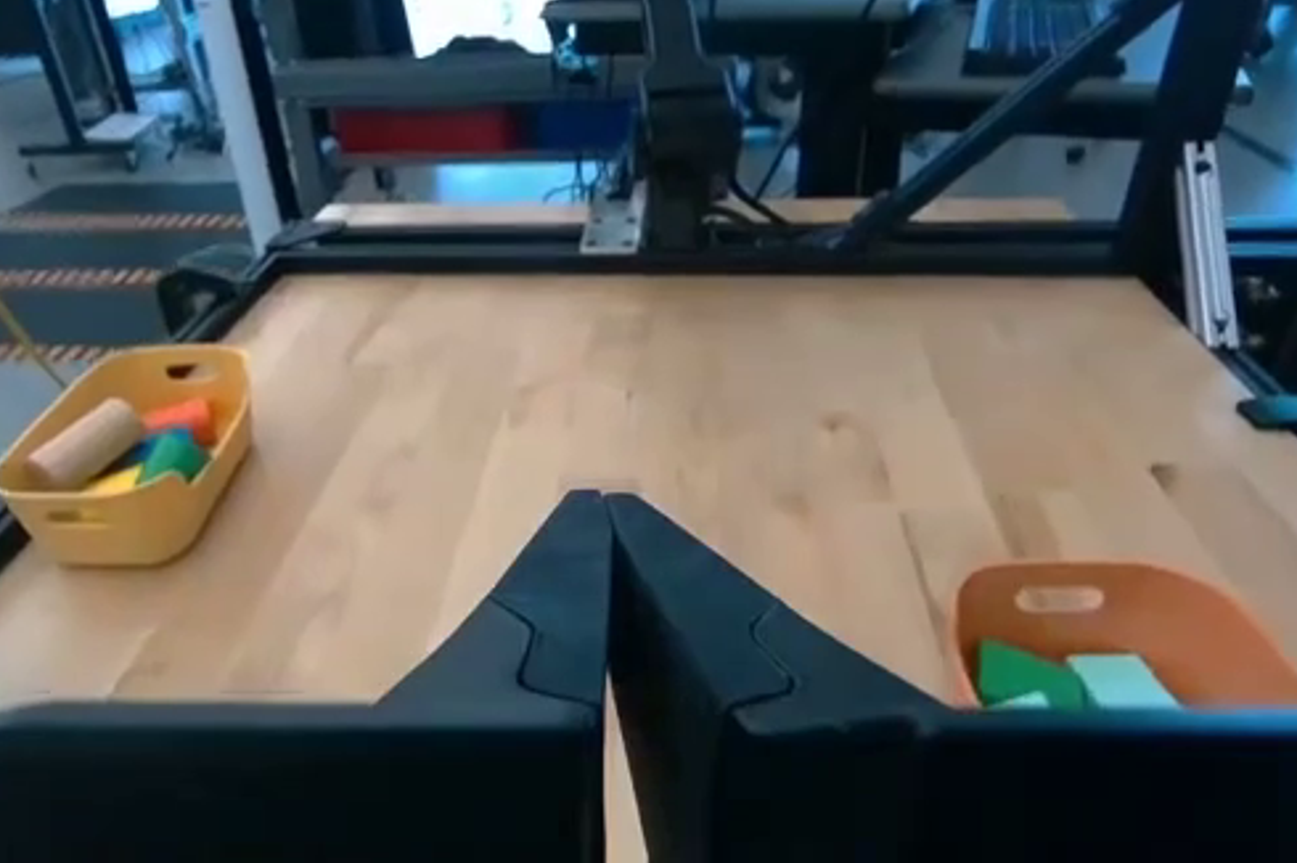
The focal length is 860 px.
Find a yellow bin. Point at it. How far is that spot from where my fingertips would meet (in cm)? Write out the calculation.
Where the fingertips would meet: pixel (602, 545), depth ≈ 11.0 cm
Yellow bin: pixel (131, 528), depth ≈ 44.4 cm
Ahead = object depth − fingertip depth = 44.4 − 11.0 = 33.4 cm
Right of the fingertips ≈ -21.4 cm
Down from the fingertips ≈ 5.0 cm
Distance = √(ahead² + right² + down²) = √(33.4² + (-21.4)² + 5.0²) = 40.0 cm
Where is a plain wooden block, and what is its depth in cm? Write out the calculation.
Pixel: (72, 456)
Edges: (40, 480), (136, 413)
Apparent size = √((136 − 40)² + (480 − 413)²) = 117 px
Physical size ≈ 6.2 cm
Depth = focal length × physical size ÷ apparent size = 860 × 6.2 ÷ 117 = 45.6 cm
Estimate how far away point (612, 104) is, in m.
2.293
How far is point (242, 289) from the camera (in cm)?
72.9
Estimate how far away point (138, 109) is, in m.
4.605
